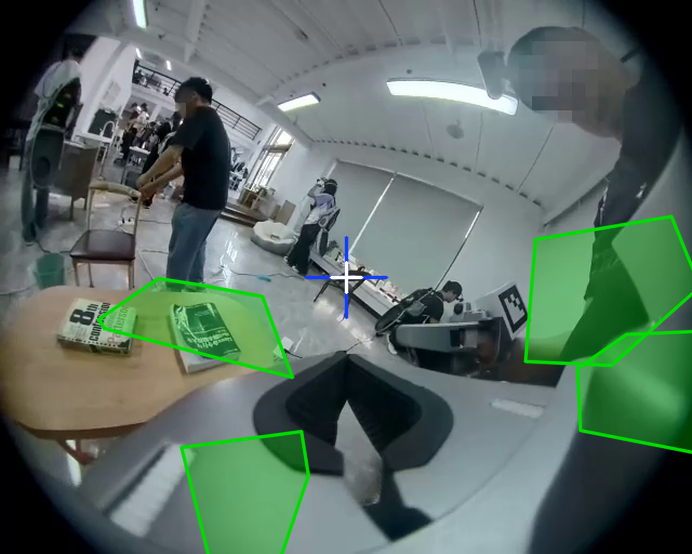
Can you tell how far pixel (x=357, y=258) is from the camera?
Looks like 3.32 m.
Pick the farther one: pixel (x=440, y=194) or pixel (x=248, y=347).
Pixel (x=440, y=194) lies farther out.
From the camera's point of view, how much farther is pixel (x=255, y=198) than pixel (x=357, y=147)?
Estimated 1.17 m.
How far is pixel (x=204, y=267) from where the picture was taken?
Maybe 1.42 m.
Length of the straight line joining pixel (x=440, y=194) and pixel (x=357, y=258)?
~2.02 m
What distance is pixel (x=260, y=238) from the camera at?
Estimated at 2.83 m.
